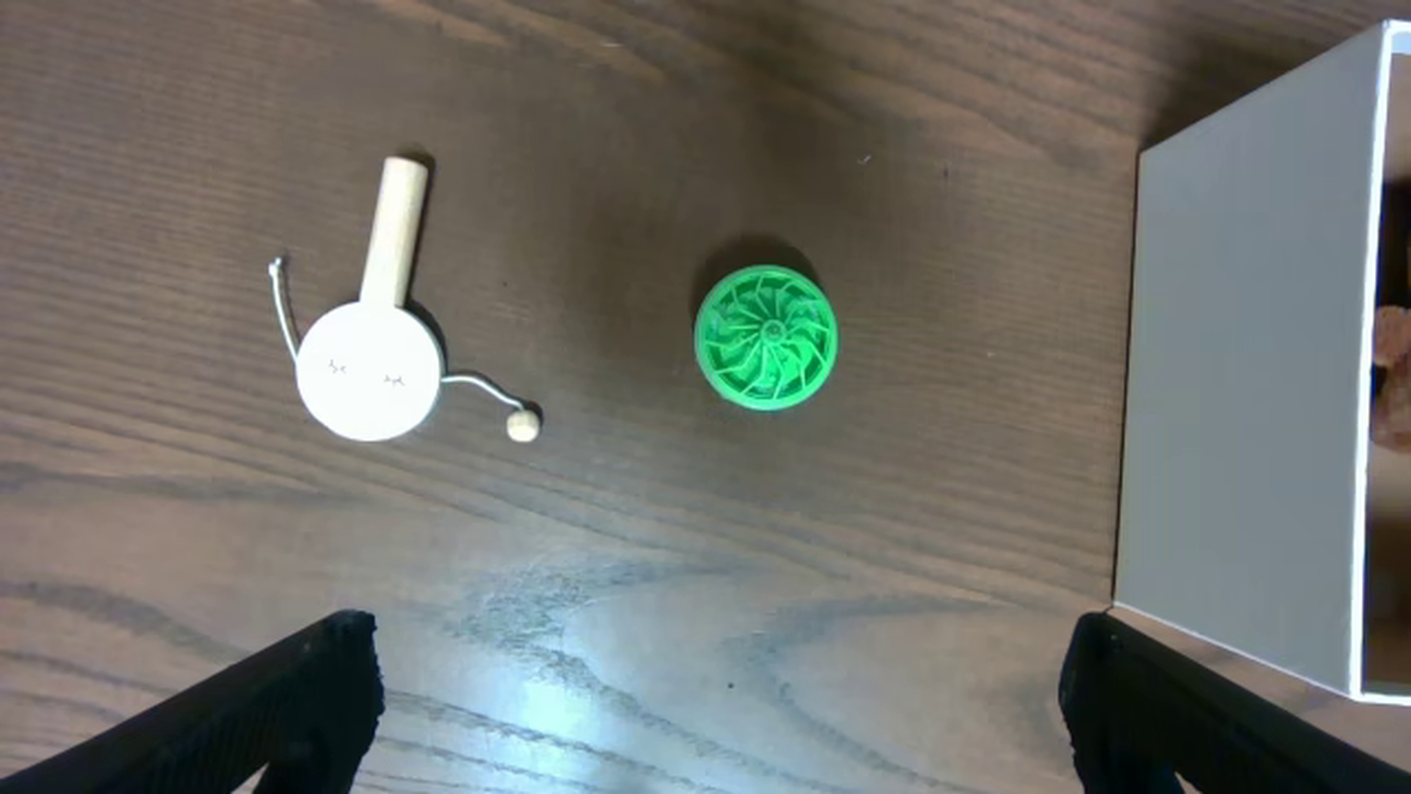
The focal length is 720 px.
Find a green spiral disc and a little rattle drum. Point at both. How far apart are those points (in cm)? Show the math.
Green spiral disc: pixel (766, 323), depth ≈ 25.2 cm
Little rattle drum: pixel (369, 360), depth ≈ 25.8 cm
Gap in the image plane ≈ 14.4 cm
Depth gap = 25.8 - 25.2 = 0.6 cm
Straight-line distance = √(gap in the image plane² + depth gap²) = √(14.4² + 0.6²) = 14.4 cm
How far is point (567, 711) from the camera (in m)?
0.27
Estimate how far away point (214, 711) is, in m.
0.07
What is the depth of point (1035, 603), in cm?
28.7
